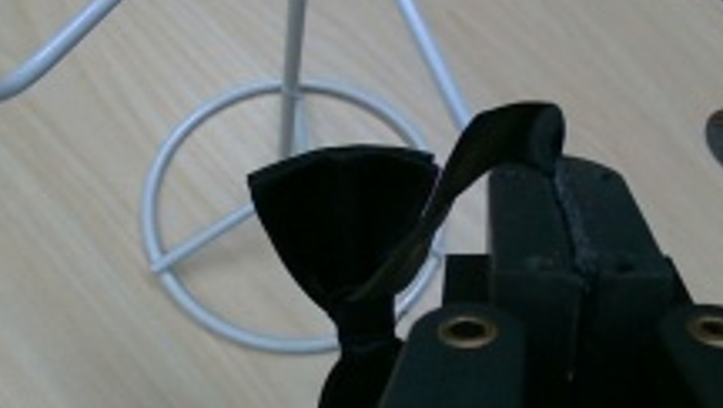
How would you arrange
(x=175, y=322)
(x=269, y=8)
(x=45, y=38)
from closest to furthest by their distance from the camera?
1. (x=175, y=322)
2. (x=45, y=38)
3. (x=269, y=8)

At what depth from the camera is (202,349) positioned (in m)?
0.320

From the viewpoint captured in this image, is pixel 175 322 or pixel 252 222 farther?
pixel 252 222

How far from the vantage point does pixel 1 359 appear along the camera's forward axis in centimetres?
31.1

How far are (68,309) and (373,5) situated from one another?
0.221 m

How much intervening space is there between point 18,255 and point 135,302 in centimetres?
5.2

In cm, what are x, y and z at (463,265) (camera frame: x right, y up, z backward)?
(1.4, -0.8, -9.5)

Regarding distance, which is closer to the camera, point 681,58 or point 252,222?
point 252,222

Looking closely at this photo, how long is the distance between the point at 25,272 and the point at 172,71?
0.116 metres

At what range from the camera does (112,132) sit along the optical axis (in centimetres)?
35.9

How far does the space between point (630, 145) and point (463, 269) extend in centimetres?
33.3

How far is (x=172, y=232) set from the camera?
34.2 centimetres

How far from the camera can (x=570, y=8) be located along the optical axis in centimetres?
43.4

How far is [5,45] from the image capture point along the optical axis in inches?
14.66

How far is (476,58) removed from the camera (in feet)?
1.335

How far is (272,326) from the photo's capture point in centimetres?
32.7

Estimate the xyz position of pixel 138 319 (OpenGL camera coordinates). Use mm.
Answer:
(-90, -48, -323)
